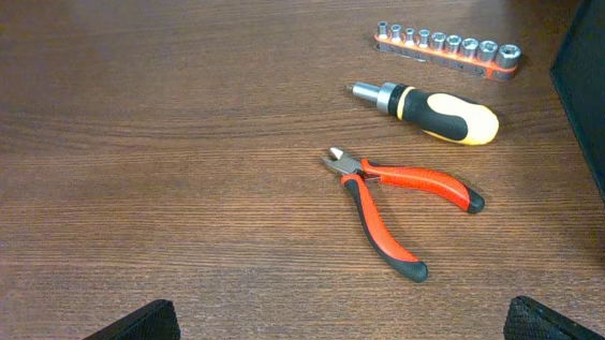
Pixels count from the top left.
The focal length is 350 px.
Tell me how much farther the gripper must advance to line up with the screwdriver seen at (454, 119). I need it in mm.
154 mm

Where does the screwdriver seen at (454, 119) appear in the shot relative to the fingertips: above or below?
Above

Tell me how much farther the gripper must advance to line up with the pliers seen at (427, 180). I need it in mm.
132 mm

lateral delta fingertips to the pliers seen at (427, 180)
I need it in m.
Right 0.053 m

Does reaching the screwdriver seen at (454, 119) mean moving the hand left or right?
Right

